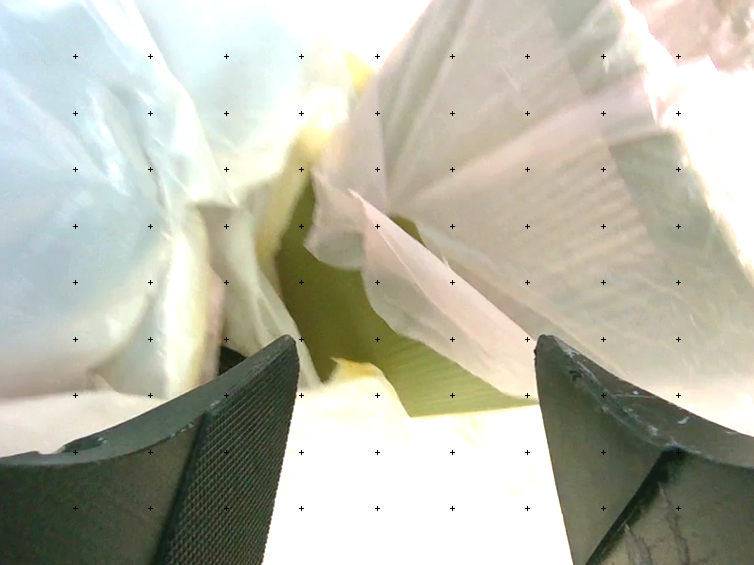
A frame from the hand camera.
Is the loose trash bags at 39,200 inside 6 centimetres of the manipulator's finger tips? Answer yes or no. No
